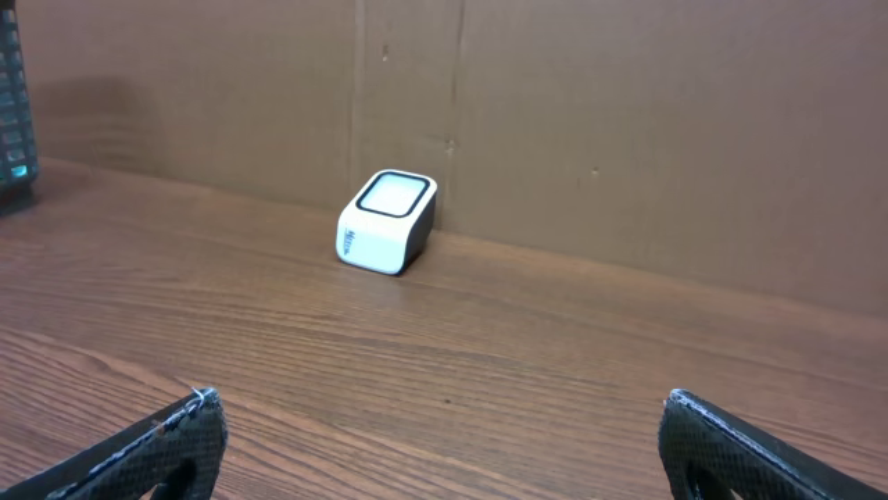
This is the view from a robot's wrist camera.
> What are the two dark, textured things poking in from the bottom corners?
Gripper fingers
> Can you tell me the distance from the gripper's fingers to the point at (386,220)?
43.2 centimeters.
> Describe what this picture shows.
A small white block-like device sits on a brown wood-grain surface in front of a plain brown panel, with two dark gripper fingers in the foreground and part of a dark slotted object at the left edge.
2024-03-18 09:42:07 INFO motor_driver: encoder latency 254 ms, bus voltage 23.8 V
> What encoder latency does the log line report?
254 ms
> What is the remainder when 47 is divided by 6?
5
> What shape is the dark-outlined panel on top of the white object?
It is a square with rounded corners.
